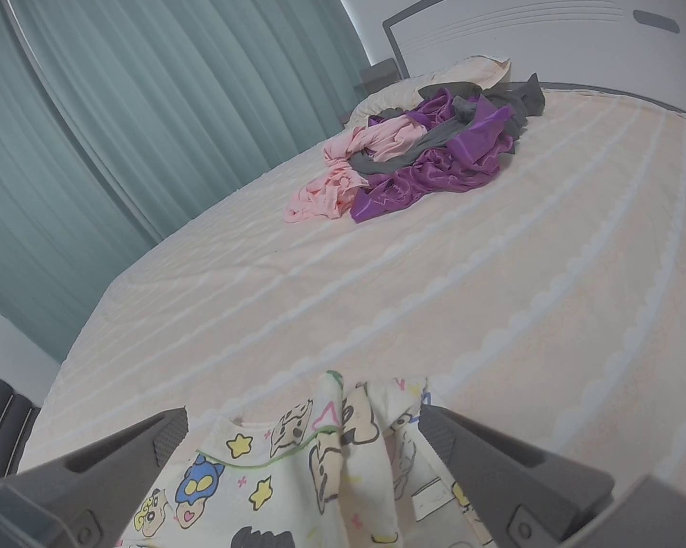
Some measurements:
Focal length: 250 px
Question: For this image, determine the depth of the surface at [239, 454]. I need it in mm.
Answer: 149 millimeters

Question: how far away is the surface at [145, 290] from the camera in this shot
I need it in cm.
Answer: 57.3 centimeters

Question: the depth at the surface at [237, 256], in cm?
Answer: 45.8 centimeters

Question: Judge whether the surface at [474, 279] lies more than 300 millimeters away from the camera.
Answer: No

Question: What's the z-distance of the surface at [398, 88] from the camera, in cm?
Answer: 99.1 centimeters

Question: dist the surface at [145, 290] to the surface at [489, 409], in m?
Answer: 0.791 meters

